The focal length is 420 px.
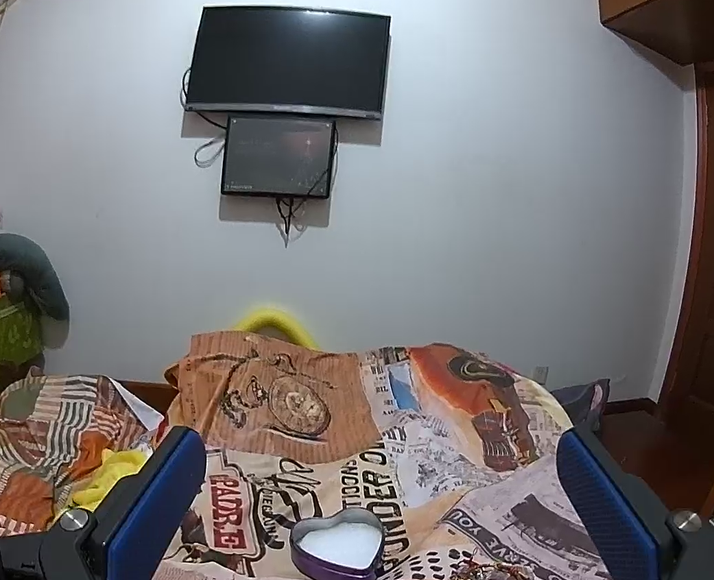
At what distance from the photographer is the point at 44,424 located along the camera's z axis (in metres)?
0.808

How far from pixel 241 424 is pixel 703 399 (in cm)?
214.9

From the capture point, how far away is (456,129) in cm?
157.9

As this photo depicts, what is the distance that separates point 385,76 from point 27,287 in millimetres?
1611

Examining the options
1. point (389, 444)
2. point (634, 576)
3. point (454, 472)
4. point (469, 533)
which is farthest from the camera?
point (389, 444)

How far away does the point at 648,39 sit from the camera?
1.504 metres

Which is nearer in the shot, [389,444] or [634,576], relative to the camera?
[634,576]

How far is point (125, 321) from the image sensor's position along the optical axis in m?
1.543

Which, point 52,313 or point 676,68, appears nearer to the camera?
point 52,313

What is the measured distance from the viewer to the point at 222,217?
5.020ft

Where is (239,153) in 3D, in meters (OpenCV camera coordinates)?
(-0.425, -0.494, 1.425)

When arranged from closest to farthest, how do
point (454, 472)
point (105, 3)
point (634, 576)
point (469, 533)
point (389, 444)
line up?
point (634, 576), point (469, 533), point (454, 472), point (389, 444), point (105, 3)

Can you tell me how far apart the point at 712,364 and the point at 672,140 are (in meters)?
1.212

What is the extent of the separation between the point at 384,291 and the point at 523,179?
76.7 centimetres

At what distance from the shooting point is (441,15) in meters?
1.473

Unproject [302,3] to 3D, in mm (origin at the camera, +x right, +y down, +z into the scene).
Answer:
(-233, -1154, 1399)

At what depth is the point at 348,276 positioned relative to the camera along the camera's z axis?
5.368 ft

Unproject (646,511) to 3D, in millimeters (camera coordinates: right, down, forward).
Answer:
(61, 46, 64)

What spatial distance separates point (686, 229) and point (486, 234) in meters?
1.258

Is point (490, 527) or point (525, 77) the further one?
point (525, 77)

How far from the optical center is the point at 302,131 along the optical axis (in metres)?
1.441

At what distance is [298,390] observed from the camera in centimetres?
81.3

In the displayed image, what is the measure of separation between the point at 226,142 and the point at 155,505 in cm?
151.6
